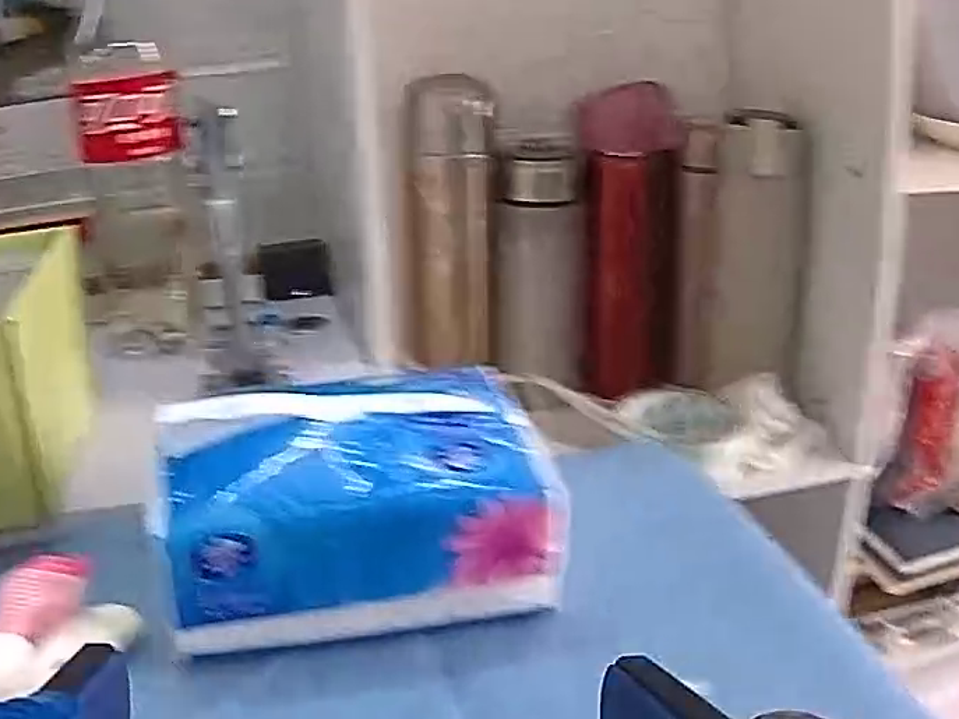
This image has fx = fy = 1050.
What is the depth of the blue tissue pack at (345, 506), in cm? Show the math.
Real size: about 13.4 cm
Edges: (152, 534), (561, 477)
Size in the image = sqrt((561 - 152)^2 + (534 - 477)^2) = 413 px
Depth = focal length * real size / size in the image = 1050 * 13.4 / 413 = 34.1 cm
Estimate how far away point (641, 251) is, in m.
0.719
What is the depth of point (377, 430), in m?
0.354
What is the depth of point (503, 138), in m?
0.713
